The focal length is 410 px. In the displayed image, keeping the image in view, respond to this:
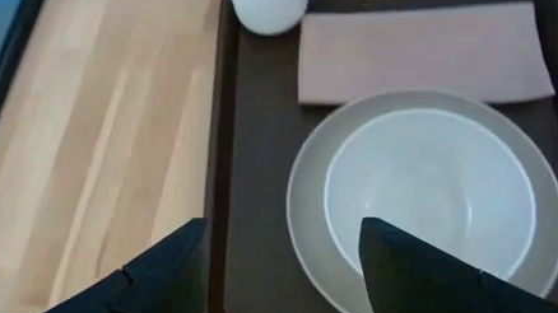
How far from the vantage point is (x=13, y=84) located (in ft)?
1.626

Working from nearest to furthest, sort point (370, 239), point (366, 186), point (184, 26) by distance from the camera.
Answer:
1. point (370, 239)
2. point (366, 186)
3. point (184, 26)

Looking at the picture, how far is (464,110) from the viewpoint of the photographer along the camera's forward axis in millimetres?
409

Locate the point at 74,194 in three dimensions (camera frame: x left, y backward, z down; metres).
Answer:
(0.228, -0.438, 0.042)

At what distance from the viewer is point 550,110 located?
42.3 centimetres

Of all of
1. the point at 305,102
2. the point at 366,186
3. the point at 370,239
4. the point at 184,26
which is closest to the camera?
the point at 370,239

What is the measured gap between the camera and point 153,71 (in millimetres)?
484

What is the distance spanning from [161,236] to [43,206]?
145mm

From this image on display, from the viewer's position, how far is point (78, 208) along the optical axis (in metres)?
0.432

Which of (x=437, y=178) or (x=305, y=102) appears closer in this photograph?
(x=437, y=178)

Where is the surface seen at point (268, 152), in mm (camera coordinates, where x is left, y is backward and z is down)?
(13, -434, -5)

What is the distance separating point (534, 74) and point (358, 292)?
27.6 centimetres

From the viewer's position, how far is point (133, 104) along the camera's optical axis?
18.53 inches

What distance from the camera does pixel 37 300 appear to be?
0.399 metres

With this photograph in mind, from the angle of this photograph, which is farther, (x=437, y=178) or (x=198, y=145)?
(x=198, y=145)

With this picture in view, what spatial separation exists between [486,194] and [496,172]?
20 mm

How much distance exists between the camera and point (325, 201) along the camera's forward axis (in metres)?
0.331

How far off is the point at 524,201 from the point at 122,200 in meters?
0.366

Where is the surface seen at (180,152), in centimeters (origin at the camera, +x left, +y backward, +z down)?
(10.9, -44.6, -0.5)

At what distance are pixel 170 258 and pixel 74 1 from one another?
1.874 feet

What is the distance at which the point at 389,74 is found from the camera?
445mm

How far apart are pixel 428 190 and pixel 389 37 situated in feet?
0.587

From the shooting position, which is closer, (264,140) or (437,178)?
(437,178)
